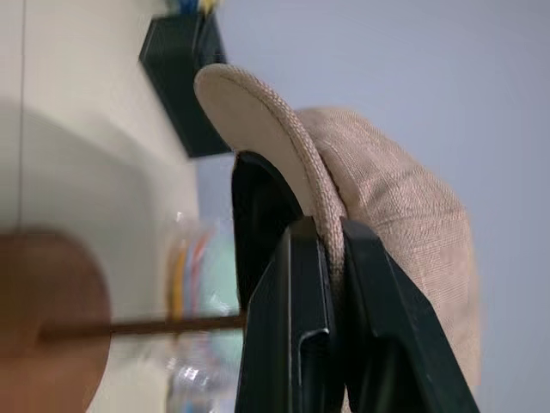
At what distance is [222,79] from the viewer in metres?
0.12

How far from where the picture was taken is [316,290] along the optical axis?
6.3cm

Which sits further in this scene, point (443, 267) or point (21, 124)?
point (21, 124)

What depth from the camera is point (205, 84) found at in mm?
139

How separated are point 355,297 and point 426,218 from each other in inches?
2.32

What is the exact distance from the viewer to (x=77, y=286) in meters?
0.26

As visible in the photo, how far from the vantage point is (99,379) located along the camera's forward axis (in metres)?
0.27

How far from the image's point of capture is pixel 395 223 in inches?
4.06

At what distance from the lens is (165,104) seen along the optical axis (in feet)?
1.77

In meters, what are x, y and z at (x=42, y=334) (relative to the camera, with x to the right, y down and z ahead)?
(-0.147, 0.083, 0.216)

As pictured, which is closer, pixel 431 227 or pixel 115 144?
pixel 431 227

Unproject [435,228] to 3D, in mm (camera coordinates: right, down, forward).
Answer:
(54, 7, 111)

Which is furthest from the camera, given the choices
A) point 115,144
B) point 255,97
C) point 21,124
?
point 115,144

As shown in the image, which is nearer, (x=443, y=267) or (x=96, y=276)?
(x=443, y=267)

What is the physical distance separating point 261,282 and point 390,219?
53 millimetres

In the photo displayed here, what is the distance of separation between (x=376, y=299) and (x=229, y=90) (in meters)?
0.09

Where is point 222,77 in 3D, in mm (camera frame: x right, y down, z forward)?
(-17, -46, 121)

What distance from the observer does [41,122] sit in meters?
0.28

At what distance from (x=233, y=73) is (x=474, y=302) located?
124 millimetres

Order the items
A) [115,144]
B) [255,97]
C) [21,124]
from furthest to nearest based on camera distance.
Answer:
1. [115,144]
2. [21,124]
3. [255,97]

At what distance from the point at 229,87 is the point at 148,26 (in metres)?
0.53

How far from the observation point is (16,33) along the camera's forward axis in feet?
0.88

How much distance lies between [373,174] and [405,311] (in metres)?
0.06
